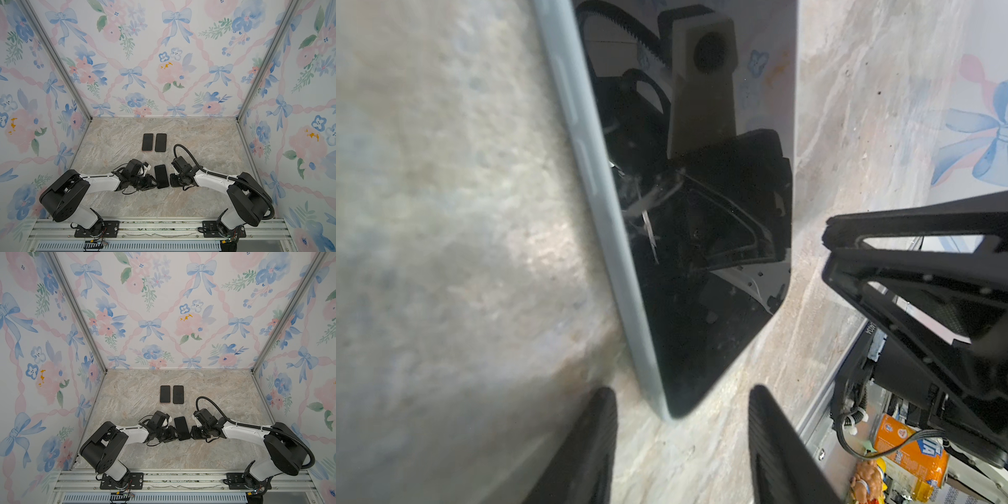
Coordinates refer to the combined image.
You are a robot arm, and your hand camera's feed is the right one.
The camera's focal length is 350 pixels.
the pale grey phone case at pixel (569, 99) above/below tool axis (wrist cam) = Up by 7 cm.
the pale grey phone case at pixel (569, 99) left or right of hand = Left.
the pale grey phone case at pixel (569, 99) z-depth = 7 cm.
